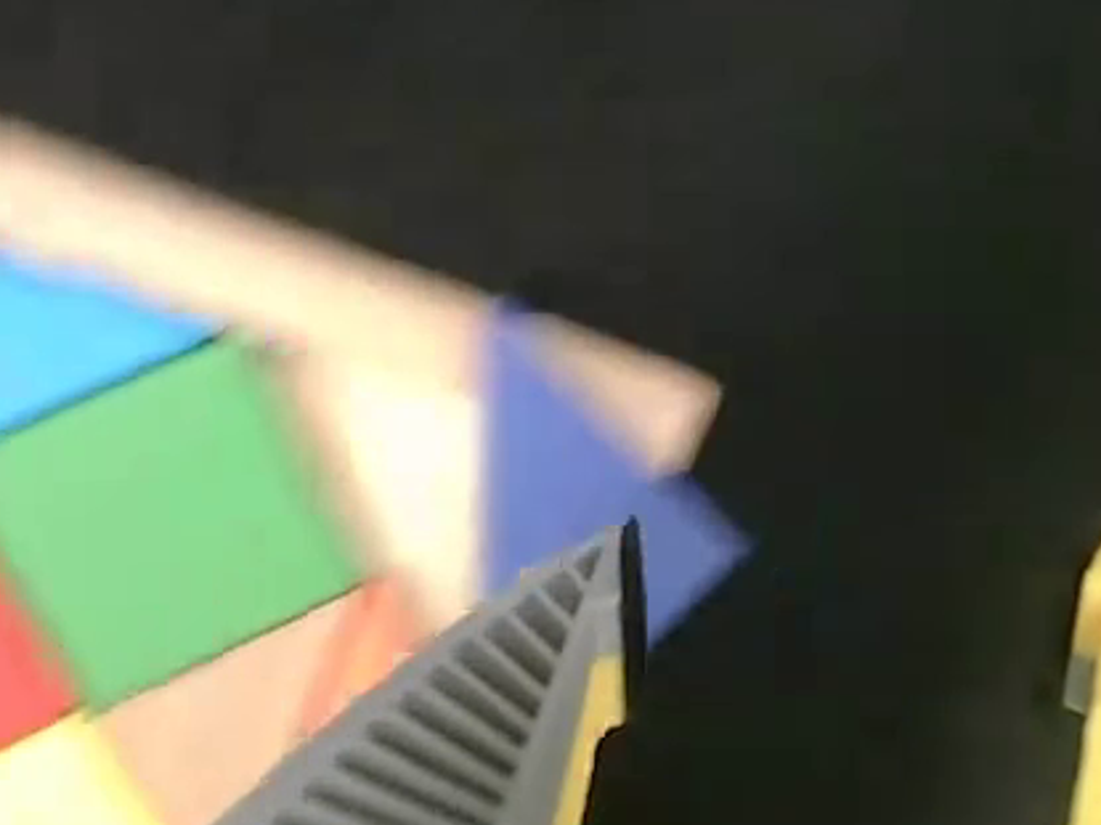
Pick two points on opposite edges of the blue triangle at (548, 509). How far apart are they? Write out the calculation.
True span: about 2.6 cm
Endpoints: (487, 574), (616, 440)
Apparent span = sqrt((616 - 487)^2 + (574 - 440)^2) = 186 px
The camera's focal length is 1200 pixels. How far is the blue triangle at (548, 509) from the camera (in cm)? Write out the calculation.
Depth = focal length * true span / apparent span = 1200 * 2.6 / 186 = 16.8 cm
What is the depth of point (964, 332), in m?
0.19
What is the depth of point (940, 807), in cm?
20.9
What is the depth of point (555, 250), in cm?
16.4
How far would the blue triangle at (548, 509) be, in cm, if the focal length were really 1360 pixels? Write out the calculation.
Depth = focal length * true span / apparent span = 1360 * 2.6 / 186 = 19.0 cm
